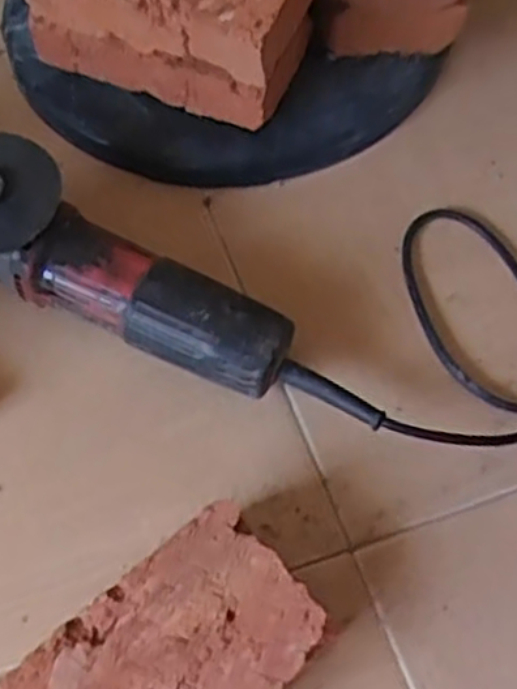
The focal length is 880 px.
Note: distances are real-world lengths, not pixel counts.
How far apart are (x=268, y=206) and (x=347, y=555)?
0.868 ft

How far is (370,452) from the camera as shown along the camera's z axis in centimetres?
57.9

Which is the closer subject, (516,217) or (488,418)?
(488,418)

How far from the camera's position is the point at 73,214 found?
0.58 meters

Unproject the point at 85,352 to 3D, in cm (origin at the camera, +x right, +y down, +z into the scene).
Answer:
(-11.8, 0.6, 59.3)

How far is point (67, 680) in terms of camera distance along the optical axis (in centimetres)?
46.6

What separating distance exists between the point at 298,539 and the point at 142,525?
0.319ft

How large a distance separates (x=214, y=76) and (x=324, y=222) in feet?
0.45

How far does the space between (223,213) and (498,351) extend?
0.22 meters

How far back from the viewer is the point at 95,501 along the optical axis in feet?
1.84

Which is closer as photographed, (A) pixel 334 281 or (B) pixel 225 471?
(B) pixel 225 471

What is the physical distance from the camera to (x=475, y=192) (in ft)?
2.20

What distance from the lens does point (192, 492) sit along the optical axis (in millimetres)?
567

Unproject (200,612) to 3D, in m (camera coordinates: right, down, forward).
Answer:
(-0.032, 0.145, 0.485)

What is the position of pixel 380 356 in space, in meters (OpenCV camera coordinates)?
(0.084, 0.008, 0.616)

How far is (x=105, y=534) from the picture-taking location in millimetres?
554

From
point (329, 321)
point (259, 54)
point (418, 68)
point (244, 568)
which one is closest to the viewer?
point (244, 568)

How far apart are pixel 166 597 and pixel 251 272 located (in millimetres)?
254

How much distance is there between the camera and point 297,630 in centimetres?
48.1

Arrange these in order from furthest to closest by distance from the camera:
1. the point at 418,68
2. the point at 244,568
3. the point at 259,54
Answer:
the point at 418,68 > the point at 259,54 > the point at 244,568

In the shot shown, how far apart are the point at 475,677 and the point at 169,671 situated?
17.9 cm

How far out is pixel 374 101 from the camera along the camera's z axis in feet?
2.27
